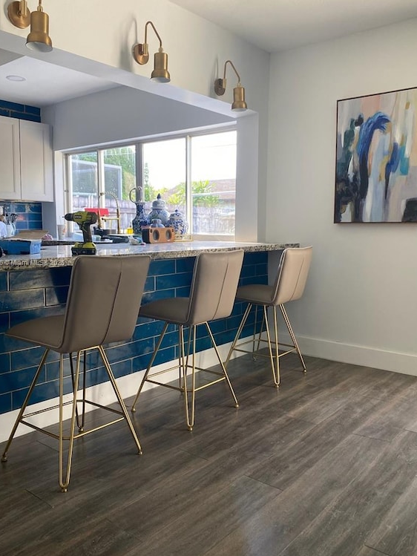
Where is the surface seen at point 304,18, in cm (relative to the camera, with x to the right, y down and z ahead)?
(69, -185, 333)

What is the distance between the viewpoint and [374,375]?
11.5ft

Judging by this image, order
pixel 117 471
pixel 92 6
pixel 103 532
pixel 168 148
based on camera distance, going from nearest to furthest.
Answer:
pixel 103 532 → pixel 117 471 → pixel 92 6 → pixel 168 148

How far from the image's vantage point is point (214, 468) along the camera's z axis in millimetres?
2199

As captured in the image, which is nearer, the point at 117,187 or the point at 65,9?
the point at 65,9

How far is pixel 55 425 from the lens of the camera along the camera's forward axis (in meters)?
2.63

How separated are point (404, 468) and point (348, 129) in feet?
8.12

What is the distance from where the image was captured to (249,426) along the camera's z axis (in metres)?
2.65

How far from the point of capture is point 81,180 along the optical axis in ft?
19.0

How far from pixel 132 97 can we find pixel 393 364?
360 cm

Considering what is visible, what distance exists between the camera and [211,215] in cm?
458

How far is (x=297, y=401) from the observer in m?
3.00

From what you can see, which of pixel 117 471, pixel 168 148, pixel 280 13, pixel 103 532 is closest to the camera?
pixel 103 532

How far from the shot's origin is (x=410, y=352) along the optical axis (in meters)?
3.54

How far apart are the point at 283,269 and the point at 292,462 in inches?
53.3

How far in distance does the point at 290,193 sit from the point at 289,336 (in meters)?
1.26

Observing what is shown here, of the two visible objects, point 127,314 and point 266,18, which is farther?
point 266,18

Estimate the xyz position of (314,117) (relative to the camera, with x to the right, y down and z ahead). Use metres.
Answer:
(0.87, -1.31, 3.85)

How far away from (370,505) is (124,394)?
1640mm

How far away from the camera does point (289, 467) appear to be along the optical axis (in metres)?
2.21

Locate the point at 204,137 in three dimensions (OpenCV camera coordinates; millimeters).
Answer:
(-40, -1365, 4572)

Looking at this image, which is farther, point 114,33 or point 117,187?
point 117,187

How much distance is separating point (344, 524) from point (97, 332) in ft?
4.06
